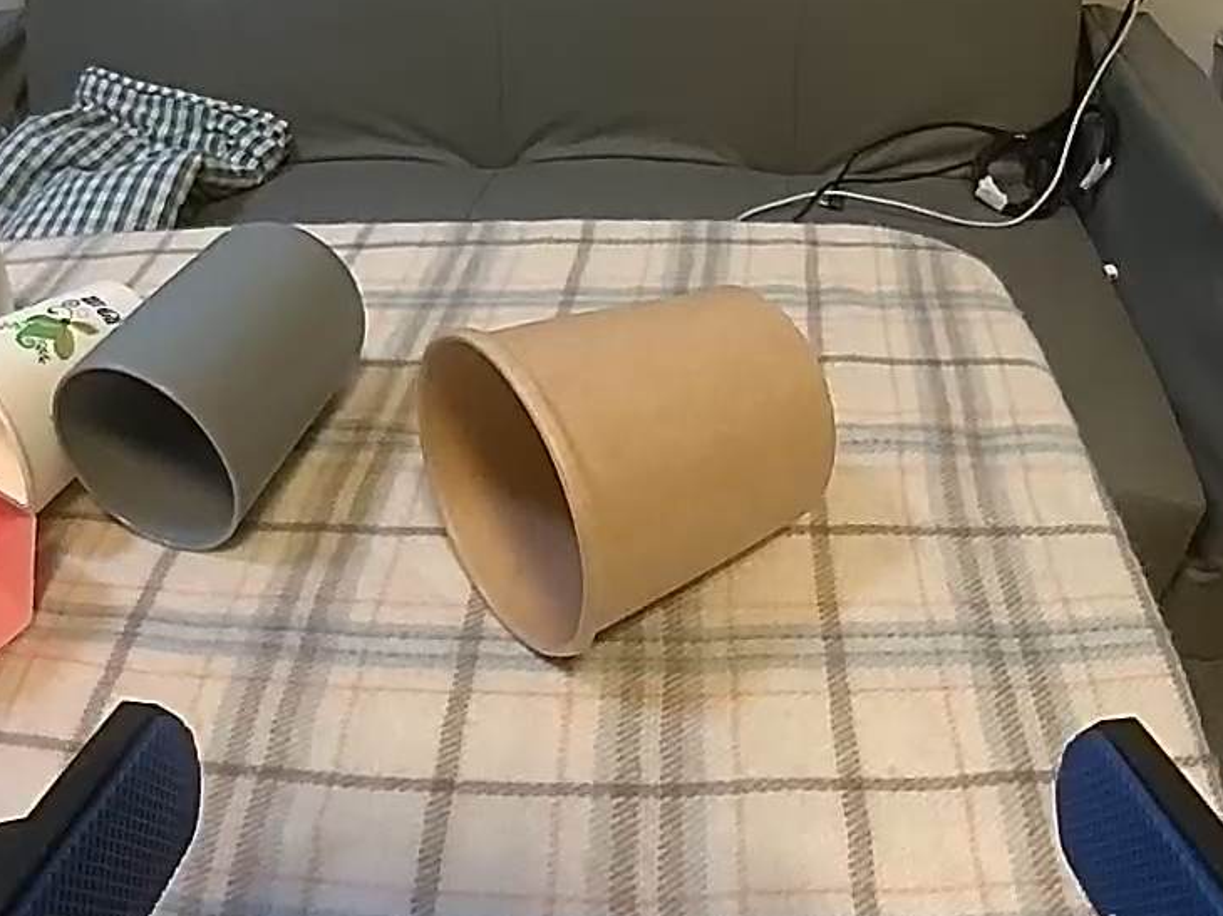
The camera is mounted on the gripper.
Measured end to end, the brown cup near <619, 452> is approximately 11.8 cm.
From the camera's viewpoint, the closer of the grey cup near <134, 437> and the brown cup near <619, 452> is the brown cup.
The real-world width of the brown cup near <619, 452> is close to 7.5 cm.
